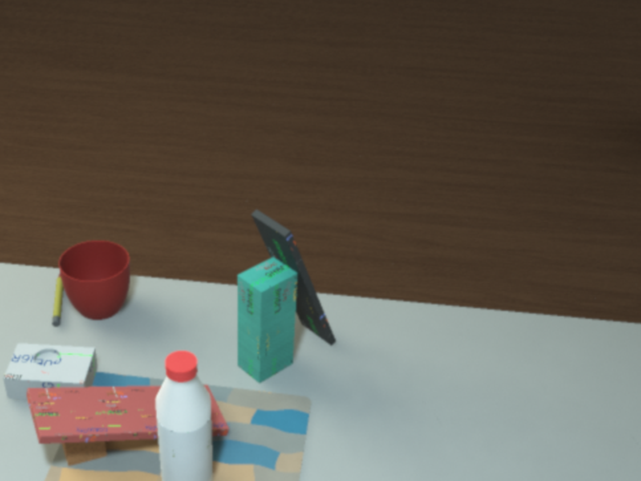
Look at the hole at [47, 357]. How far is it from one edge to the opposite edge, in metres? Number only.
0.030

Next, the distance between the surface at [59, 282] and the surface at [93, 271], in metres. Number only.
0.051

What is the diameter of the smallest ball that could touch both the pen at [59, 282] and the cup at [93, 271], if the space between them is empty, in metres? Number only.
0.015

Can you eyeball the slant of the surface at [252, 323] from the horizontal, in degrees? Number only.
90

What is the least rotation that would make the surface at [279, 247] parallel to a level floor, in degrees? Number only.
67

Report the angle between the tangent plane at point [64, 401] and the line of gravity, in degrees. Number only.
73

